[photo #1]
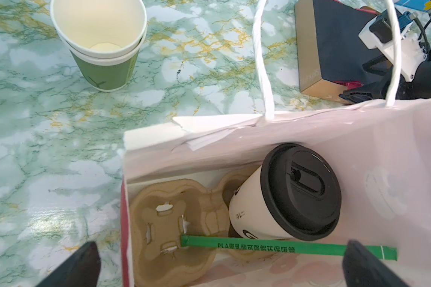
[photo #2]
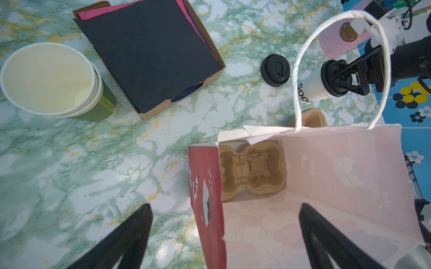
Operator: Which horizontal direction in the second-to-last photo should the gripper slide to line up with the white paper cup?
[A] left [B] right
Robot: [A] left
